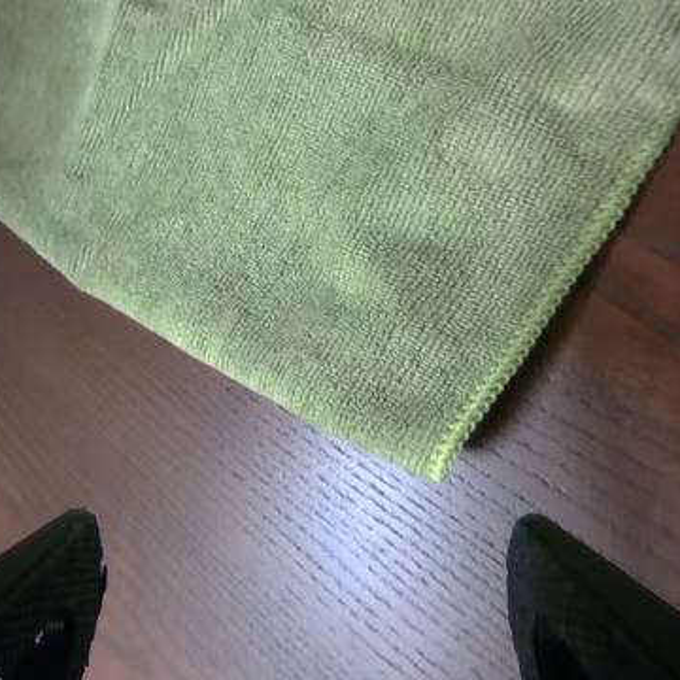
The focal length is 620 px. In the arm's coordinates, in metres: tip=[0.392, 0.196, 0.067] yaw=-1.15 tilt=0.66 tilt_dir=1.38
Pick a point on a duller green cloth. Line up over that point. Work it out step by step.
Duller green cloth: pixel (325, 178)
Going straight down, the gripper lands at: (436, 472)
Offset right in the picture ≈ -0.038 m
Offset up in the picture ≈ 0.073 m
Picture right, in the arm's axes = (cos(yaw), sin(yaw)) = (cos(-1.15), sin(-1.15)) = (0.408, -0.913)
Picture up, in the arm's axes = (-sin(yaw), cos(yaw)) = (0.913, 0.408)
Move = offset right × picture right + offset up × picture up = -0.038 × (0.408, -0.913) + 0.073 × (0.913, 0.408) = (0.051, 0.064) m
Target = tip + move = (0.392, 0.196) + (0.051, 0.064) = (0.443, 0.260) m
Length of the move = √(0.051² + 0.064²) = 0.082 m
Already lined up (within 0.02 m)? 0.082 ≥ 0.02, so no
